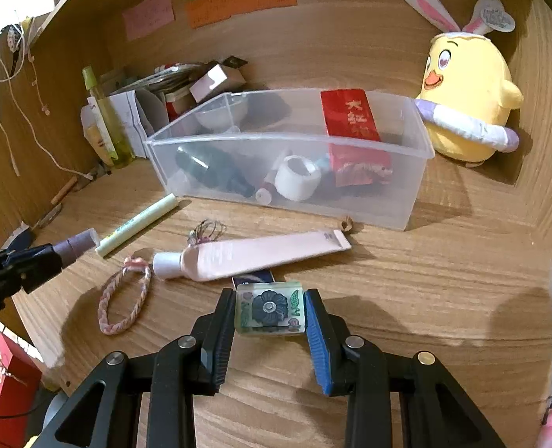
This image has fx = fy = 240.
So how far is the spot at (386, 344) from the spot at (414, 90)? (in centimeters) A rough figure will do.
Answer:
The distance is about 38 cm.
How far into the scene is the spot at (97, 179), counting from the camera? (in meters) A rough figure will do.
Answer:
Maybe 0.38 m.
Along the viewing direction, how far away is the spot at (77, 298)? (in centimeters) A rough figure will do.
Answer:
I'd say 17 cm.
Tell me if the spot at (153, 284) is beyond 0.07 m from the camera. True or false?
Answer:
True
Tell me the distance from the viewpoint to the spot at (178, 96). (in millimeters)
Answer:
347 mm, roughly.
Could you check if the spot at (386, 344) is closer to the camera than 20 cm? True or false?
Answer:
True
